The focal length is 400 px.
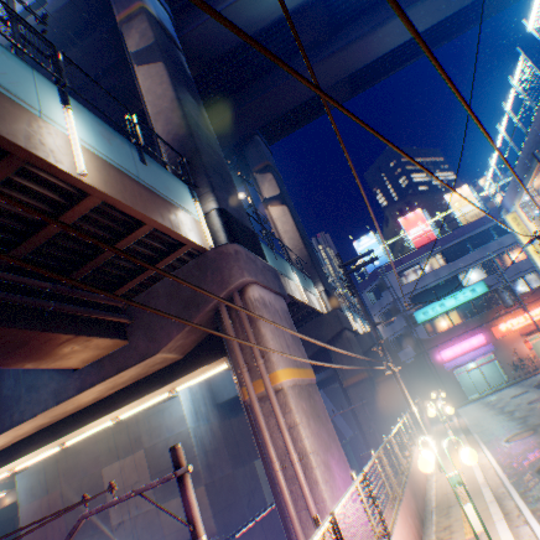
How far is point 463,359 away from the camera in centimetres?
3709

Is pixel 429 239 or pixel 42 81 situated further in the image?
pixel 429 239

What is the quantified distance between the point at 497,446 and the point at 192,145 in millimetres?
16950

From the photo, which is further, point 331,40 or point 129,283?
point 331,40

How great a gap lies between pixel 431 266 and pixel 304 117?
2108 centimetres

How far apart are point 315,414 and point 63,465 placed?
2024 centimetres

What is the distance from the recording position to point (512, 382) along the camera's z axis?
34284mm

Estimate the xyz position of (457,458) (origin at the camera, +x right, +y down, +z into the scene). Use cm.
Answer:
(770, 768, 1559)

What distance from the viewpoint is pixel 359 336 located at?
122 feet

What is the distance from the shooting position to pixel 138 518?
2251 centimetres

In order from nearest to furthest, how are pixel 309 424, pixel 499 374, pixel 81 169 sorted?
pixel 81 169, pixel 309 424, pixel 499 374

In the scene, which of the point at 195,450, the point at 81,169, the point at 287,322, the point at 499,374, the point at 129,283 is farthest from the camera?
the point at 499,374

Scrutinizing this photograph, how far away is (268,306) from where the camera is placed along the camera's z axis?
41.7 ft

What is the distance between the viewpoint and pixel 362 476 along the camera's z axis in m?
7.30

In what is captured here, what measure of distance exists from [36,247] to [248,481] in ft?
69.7

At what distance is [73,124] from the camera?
28.9ft

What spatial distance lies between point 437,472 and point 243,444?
14.9m

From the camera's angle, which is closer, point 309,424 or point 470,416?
point 309,424

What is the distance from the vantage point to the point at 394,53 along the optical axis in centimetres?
3012

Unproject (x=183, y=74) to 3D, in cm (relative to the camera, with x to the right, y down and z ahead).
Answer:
(-374, -873, 1801)

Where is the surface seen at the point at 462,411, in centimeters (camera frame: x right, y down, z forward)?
(1597, 1167, 3143)

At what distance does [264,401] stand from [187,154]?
29.6 feet

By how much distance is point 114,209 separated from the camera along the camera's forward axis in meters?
9.96
